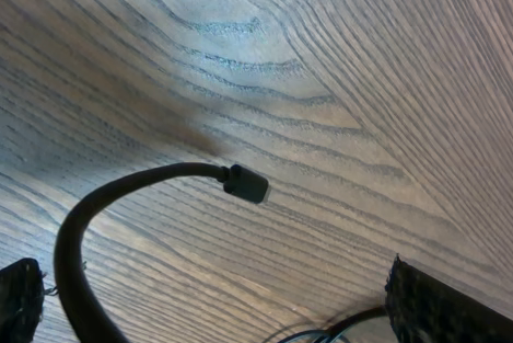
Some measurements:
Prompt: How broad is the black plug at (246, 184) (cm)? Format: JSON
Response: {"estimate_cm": 1.7}

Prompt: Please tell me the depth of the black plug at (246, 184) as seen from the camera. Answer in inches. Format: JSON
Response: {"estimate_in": 7.9}

